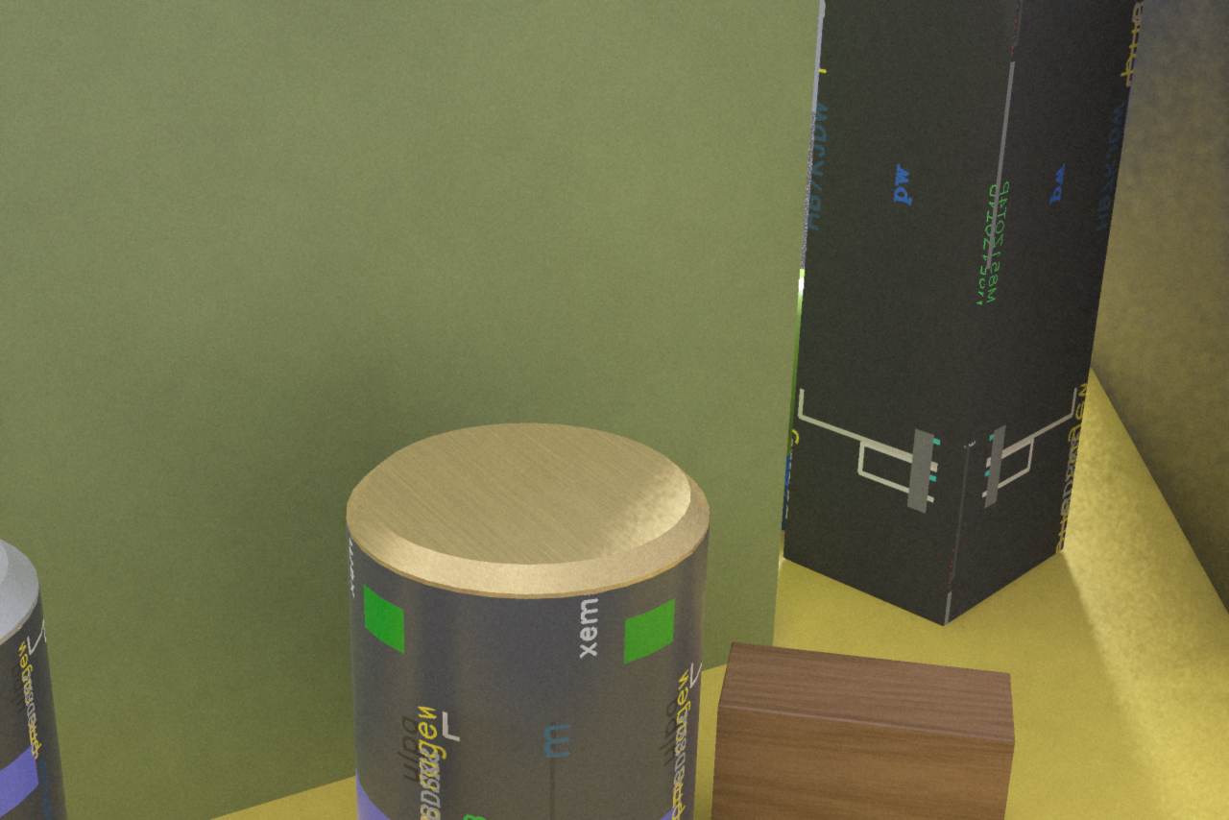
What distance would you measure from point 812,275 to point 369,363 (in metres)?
0.168

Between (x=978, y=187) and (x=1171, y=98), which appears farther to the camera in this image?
(x=1171, y=98)

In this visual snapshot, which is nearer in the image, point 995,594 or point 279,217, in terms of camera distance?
point 279,217

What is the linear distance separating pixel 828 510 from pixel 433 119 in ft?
0.688

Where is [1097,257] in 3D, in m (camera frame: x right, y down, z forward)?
(0.148, -0.047, 0.521)

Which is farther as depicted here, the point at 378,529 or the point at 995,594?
the point at 995,594

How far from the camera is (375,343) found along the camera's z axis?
397 mm

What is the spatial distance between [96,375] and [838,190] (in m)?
0.229

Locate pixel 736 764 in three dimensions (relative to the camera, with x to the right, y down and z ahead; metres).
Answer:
(0.028, 0.082, 0.395)

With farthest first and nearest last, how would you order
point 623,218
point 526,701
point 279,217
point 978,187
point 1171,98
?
point 1171,98
point 978,187
point 623,218
point 279,217
point 526,701

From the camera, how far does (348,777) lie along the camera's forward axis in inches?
17.23

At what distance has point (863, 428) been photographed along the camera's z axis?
0.516 meters

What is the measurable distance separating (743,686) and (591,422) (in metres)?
0.082

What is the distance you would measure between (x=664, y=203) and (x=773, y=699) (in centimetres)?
12.5

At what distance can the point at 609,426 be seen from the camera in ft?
1.447

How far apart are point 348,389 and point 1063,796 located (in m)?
0.211

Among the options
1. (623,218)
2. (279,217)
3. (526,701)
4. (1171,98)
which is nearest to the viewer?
(526,701)

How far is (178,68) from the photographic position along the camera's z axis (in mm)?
350

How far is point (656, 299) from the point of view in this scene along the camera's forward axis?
1.425 ft

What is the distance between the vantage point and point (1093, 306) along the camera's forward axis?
0.528m

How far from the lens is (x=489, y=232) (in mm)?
402

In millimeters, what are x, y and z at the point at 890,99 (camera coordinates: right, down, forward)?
(78, -87, 478)

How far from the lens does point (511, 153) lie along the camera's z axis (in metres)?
0.398
